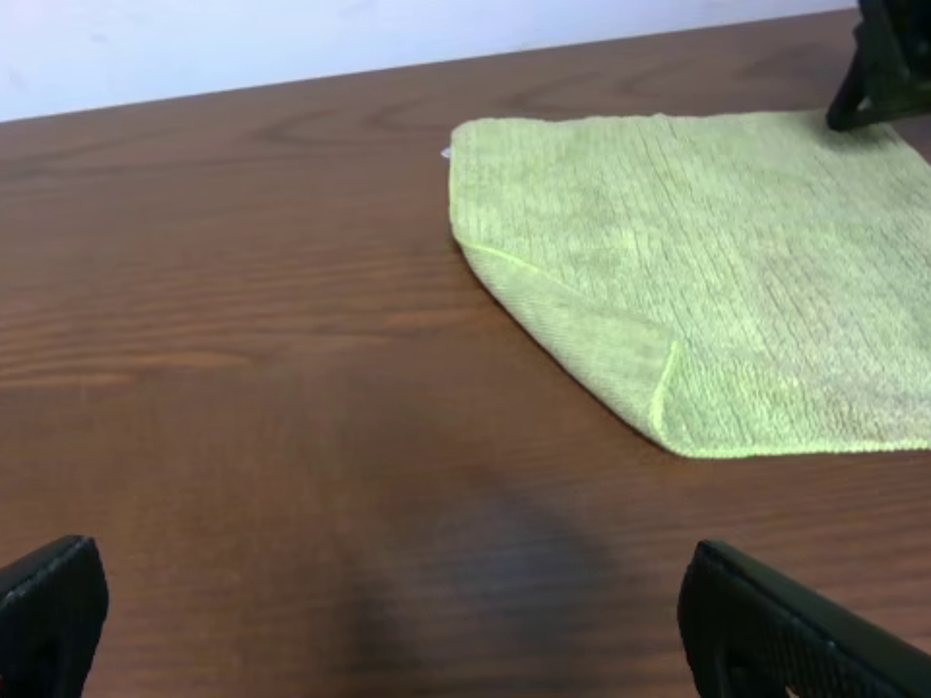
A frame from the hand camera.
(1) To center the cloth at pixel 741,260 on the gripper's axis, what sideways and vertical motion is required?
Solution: right by 7.7 inches; down by 1.4 inches
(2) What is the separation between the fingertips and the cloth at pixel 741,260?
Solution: 12.9 inches
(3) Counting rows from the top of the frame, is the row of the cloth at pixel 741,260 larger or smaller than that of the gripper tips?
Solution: smaller
